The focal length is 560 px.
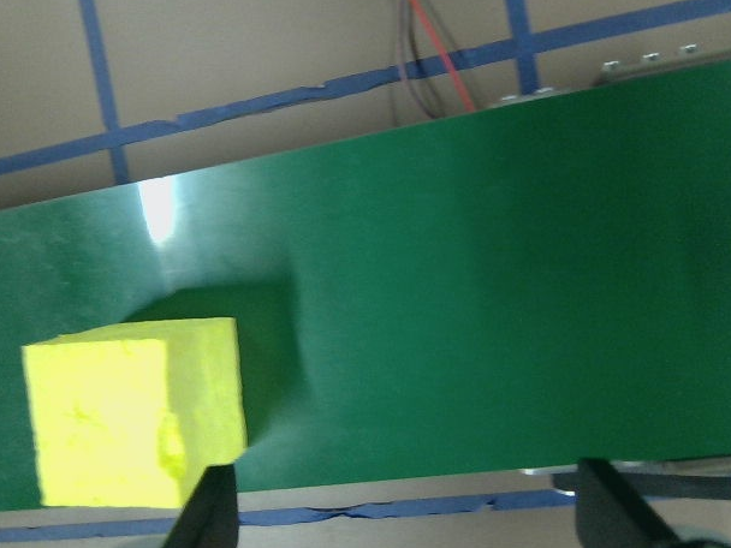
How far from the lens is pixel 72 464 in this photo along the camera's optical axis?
0.215 m

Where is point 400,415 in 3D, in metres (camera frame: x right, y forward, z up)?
(0.015, 0.239, -0.061)

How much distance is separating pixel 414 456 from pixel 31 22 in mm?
333

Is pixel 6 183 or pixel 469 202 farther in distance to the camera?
pixel 6 183

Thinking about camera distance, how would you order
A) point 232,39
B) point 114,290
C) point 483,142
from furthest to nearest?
point 232,39 → point 114,290 → point 483,142

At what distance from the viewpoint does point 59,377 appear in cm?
21.3

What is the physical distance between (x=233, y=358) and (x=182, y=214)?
0.224 ft

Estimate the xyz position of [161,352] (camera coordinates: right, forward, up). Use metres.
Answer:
(-0.075, 0.203, -0.029)

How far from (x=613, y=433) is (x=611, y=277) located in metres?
0.063

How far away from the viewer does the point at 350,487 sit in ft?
1.067

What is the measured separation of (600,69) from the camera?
0.270 meters

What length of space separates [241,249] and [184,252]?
27mm

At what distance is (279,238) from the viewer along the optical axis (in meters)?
0.240

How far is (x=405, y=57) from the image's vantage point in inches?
11.33

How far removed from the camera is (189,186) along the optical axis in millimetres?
245

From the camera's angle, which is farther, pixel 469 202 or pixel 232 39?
pixel 232 39

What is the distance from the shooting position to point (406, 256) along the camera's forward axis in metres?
0.231

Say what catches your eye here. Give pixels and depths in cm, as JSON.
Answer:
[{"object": "block", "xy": [135, 411], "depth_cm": 20.7}]
